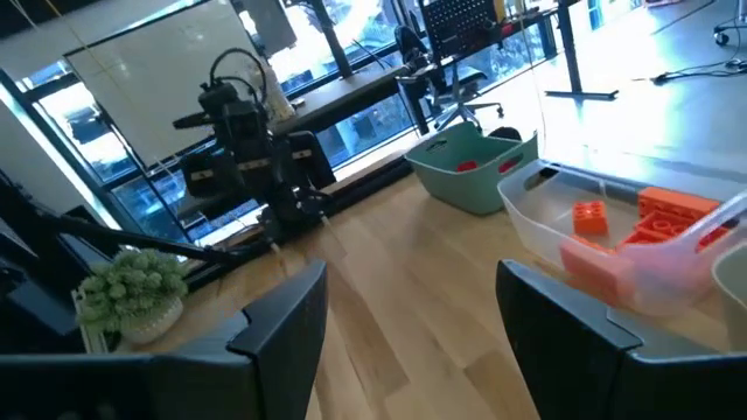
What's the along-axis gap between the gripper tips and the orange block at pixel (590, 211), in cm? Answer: Estimated 29.4 centimeters.
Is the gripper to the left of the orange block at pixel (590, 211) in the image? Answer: Yes
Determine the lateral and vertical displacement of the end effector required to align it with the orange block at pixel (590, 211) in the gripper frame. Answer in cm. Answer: The gripper should go 21.9 centimeters to the right and 9.0 centimeters down.
